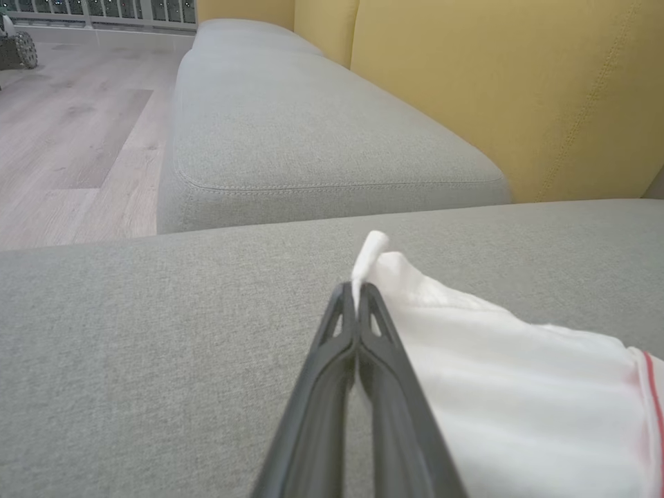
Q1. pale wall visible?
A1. no

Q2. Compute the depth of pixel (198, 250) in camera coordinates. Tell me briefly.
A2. Its depth is about 26.2 centimetres.

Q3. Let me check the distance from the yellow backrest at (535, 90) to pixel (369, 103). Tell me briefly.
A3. They're about 31.4 centimetres apart.

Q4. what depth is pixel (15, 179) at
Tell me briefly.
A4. The camera is 101.5 centimetres from pixel (15, 179).

